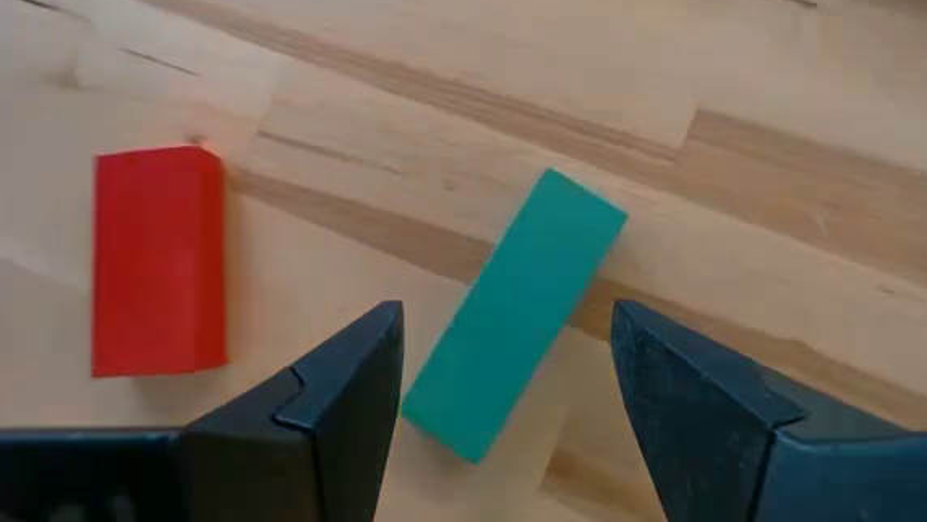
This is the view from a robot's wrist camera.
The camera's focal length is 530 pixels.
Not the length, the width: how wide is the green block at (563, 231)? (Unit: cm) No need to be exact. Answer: 2 cm
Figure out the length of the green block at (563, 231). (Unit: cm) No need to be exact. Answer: 7 cm
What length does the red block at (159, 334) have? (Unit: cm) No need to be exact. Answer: 6 cm
